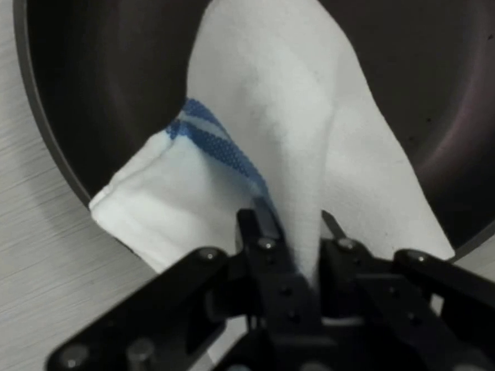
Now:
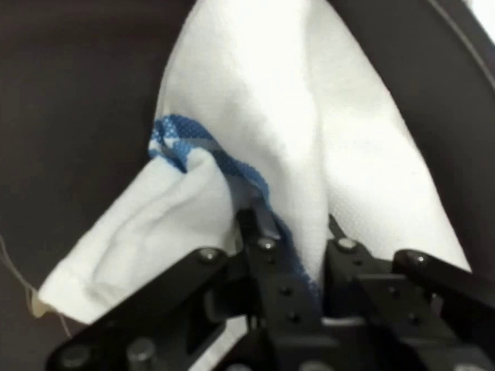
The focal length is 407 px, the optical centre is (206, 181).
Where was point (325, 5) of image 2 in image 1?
out of view
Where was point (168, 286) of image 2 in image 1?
on the gripper
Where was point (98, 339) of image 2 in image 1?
on the gripper
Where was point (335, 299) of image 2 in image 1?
on the gripper
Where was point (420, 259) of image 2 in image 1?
on the gripper
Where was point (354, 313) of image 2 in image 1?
on the gripper
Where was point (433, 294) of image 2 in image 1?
on the gripper
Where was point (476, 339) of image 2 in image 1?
on the gripper
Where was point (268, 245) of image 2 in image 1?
on the gripper
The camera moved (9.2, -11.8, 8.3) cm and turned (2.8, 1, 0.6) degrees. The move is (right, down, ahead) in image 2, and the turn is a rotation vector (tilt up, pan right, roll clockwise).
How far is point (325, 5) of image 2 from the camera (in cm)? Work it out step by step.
Match in image 1: out of view, so can't triangulate
Estimated depth: about 14.2 cm
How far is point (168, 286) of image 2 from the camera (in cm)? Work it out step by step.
Match in image 1: it moves with the camera, so can't triangulate
Estimated depth: about 10.5 cm
